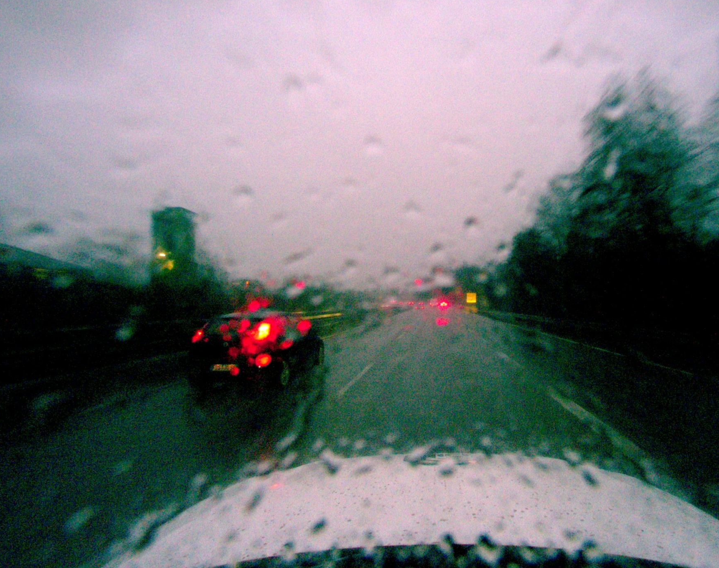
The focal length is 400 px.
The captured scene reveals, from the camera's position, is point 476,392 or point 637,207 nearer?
point 476,392

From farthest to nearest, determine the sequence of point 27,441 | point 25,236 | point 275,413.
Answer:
point 25,236 > point 275,413 > point 27,441

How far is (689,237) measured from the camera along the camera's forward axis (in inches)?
631

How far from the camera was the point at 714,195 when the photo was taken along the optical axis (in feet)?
50.8

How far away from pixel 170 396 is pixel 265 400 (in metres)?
1.27

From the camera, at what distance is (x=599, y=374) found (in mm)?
7455

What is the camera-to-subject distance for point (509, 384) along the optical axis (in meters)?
7.08

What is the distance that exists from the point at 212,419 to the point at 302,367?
9.97ft

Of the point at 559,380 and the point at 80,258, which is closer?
the point at 559,380

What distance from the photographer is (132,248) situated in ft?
99.6

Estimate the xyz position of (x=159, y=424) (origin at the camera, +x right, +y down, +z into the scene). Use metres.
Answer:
(-2.56, 1.85, 5.80)

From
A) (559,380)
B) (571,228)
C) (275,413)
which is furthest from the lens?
(571,228)

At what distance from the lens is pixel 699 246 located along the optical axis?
52.6 ft

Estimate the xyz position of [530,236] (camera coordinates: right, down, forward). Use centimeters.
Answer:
(1783, -492, 3898)

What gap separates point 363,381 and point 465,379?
6.88ft

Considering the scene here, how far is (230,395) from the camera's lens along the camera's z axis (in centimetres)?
600

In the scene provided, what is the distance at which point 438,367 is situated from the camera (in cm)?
970

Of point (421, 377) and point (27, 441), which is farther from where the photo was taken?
point (421, 377)

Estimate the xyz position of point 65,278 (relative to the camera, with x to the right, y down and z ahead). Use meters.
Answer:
(-19.36, -0.25, 31.27)

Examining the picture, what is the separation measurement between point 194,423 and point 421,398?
3.23m

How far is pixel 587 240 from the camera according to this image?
73.2 feet

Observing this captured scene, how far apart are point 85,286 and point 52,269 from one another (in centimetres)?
185

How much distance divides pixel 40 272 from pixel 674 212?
3470cm
